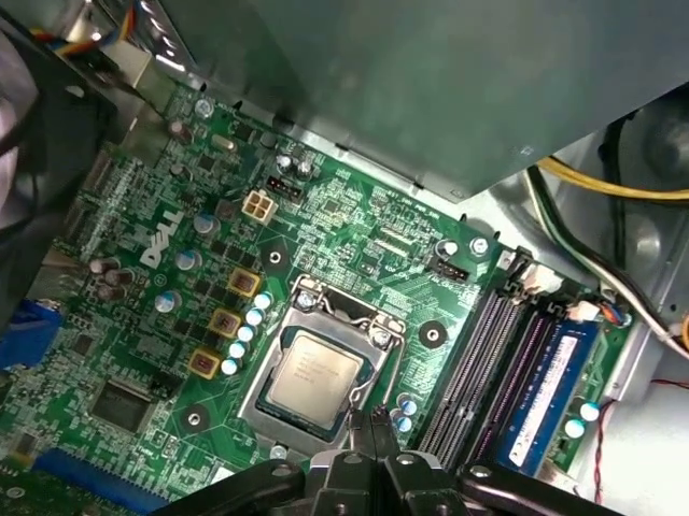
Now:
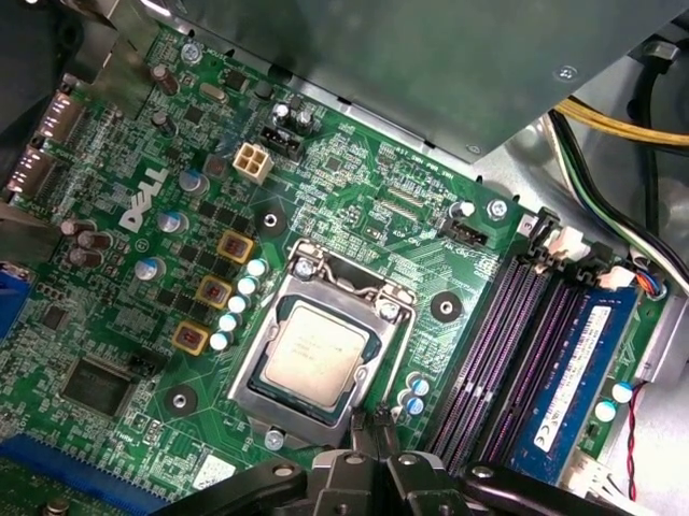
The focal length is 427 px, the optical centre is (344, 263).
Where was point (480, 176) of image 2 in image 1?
[464, 214]
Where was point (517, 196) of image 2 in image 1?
[497, 232]
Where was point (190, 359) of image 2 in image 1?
[203, 382]
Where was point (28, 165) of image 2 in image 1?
hidden
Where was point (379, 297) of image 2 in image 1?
[372, 326]
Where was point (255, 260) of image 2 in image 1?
[261, 294]
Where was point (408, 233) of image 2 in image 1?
[398, 268]
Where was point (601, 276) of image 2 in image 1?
[570, 309]
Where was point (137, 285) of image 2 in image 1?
[156, 315]
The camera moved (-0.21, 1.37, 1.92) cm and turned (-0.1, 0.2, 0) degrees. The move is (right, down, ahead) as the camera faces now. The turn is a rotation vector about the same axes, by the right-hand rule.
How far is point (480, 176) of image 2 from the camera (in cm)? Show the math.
Match in image 1: (464, 214)
Lens distortion: small
Without the rotation = (464, 214) rotated by (0.1, -0.2, 0) degrees = (462, 213)
Disparity in y = 213 − 176 = 37 px
Pixels from centre = 213 − 263 = -50 px
Depth = (focal length × move down − pixels from centre × move ahead) / disparity = (427 × 1.37 − (-50) × 1.92) / 37 = (584.99 − (-96)) / 37 = 680.99 / 37 = 18.4 cm
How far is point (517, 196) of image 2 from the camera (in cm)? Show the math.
Match in image 1: (497, 232)
Lens distortion: small
Without the rotation = (497, 232) rotated by (0.1, -0.2, 0) degrees = (495, 231)
Disparity in y = 231 − 196 = 35 px
Pixels from centre = 231 − 263 = -32 px
Depth = (focal length × move down − pixels from centre × move ahead) / disparity = (427 × 1.37 − (-32) × 1.92) / 35 = (584.99 − (-61.44)) / 35 = 646.43 / 35 = 18.5 cm
